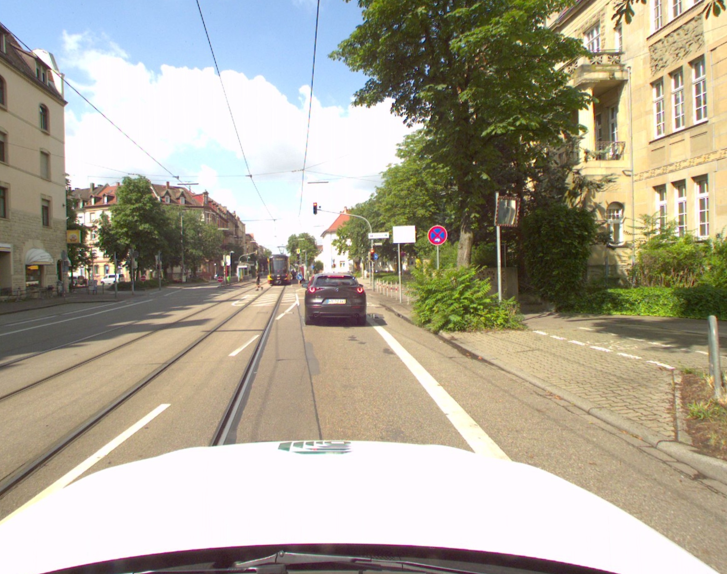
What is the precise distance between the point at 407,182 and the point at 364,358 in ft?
103

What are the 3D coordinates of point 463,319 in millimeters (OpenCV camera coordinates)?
(2397, 812, 11696)

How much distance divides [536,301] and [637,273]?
3.26 meters

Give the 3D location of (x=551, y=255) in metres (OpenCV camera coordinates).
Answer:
(5.42, -0.94, 14.06)

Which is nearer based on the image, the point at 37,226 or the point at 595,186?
the point at 595,186

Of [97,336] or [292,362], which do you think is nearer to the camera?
[292,362]

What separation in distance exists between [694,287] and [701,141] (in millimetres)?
6234

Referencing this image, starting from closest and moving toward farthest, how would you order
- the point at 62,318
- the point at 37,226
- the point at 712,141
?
the point at 712,141
the point at 62,318
the point at 37,226

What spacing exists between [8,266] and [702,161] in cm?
3509

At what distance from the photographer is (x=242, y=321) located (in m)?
13.7

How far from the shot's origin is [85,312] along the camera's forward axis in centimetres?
2011

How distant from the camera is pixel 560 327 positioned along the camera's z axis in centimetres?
1140

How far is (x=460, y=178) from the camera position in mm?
12299

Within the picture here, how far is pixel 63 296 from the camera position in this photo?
3096cm

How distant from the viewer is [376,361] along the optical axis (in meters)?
7.71

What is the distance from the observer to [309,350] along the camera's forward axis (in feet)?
27.9

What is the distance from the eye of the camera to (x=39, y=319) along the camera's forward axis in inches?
693

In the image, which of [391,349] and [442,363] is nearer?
[442,363]

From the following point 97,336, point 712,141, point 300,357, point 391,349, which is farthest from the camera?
point 712,141

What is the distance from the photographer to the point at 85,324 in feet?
46.4

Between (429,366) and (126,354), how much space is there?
577cm

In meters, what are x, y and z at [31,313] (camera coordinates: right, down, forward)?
(-16.35, 1.31, 20.02)

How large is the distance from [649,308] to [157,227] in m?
52.1
